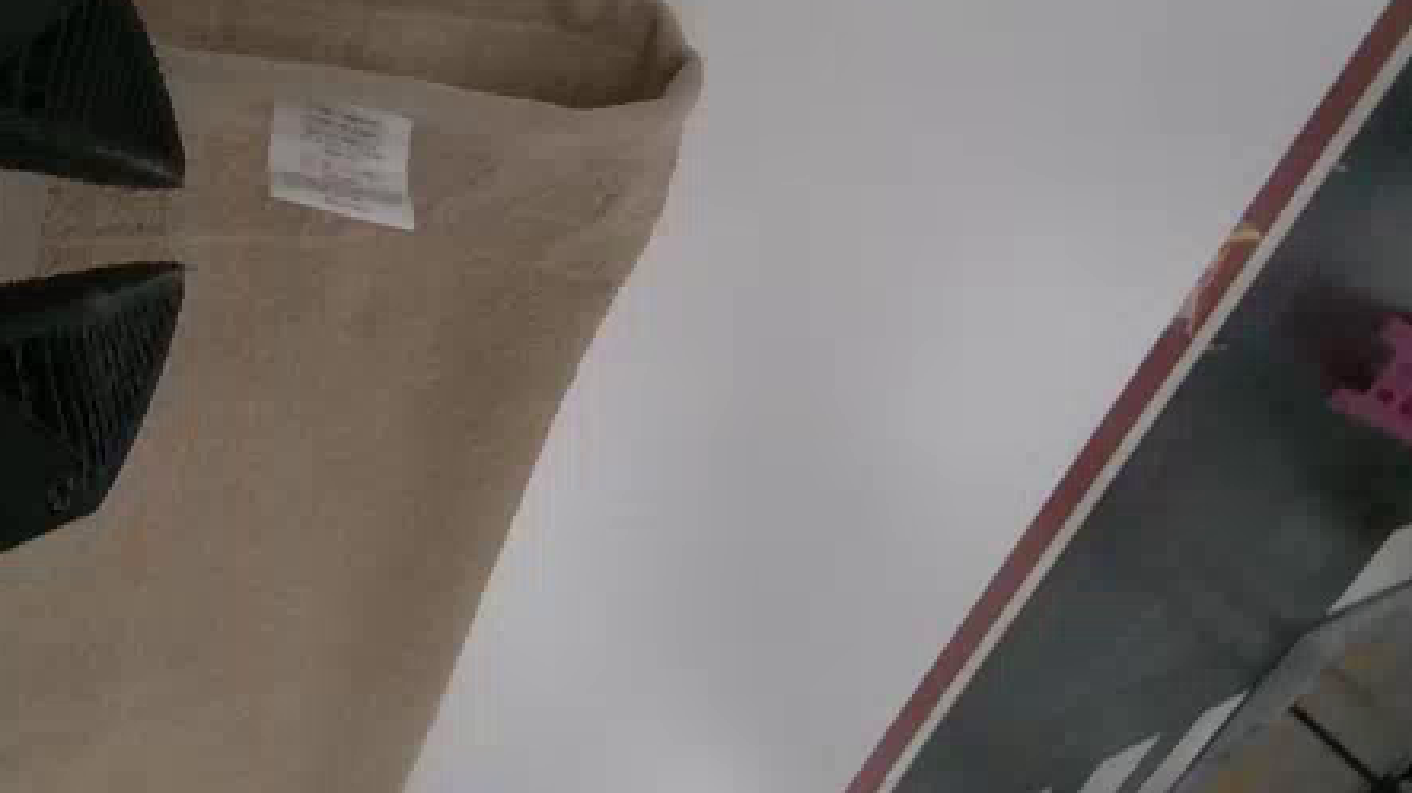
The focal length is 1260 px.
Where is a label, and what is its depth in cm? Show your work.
Position in the image: (342, 160)
Opposite edges: (268, 163), (408, 169)
Size in the image = sqrt((408 - 268)**2 + (169 - 163)**2) = 140 px
Real size ~ 2.9 cm
Distance = focal length * real size / size in the image = 1260 * 2.9 / 140 = 26.1 cm
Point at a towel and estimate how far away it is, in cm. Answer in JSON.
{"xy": [323, 396], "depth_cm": 31.2}
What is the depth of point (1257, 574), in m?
4.712
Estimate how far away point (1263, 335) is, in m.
3.266
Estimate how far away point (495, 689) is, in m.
0.451
